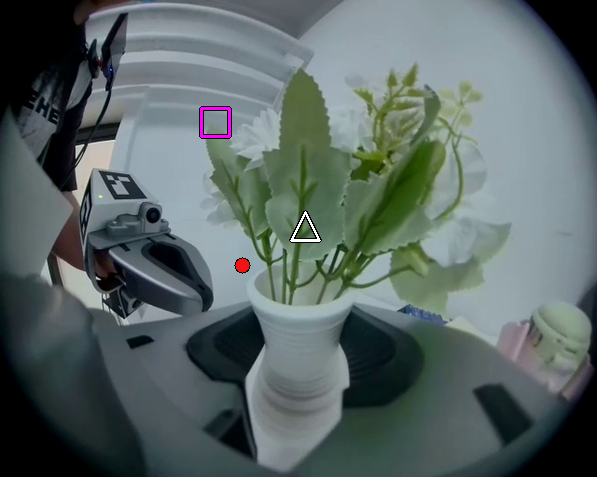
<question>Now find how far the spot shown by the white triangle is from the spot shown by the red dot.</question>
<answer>539mm</answer>
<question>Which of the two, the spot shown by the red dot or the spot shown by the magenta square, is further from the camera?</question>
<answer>The spot shown by the magenta square</answer>
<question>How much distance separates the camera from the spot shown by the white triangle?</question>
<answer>61mm</answer>
